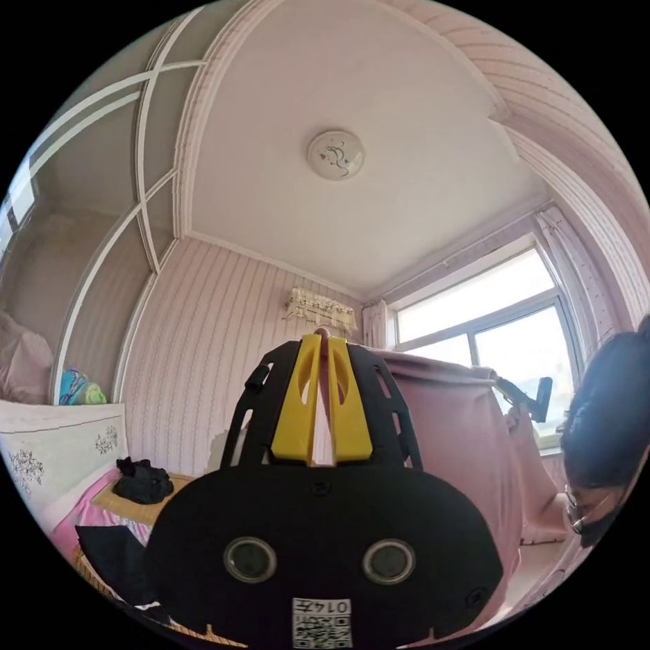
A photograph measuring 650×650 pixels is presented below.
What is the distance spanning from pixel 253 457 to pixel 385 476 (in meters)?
0.043

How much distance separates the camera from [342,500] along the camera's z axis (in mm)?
40

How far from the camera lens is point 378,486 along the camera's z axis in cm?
4.3

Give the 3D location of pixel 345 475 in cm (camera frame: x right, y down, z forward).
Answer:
(0.6, 4.4, 4.7)

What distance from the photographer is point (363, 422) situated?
6.8 cm

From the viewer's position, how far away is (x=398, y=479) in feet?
0.146

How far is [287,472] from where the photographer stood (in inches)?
1.87

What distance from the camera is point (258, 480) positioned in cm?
4.4

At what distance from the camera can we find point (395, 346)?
2.385 metres

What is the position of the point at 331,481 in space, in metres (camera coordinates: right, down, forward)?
(0.002, 0.045, 0.045)

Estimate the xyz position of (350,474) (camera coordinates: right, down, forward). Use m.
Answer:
(0.007, 0.044, 0.047)

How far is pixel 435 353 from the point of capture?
1.998 m

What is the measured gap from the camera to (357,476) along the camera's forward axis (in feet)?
0.152
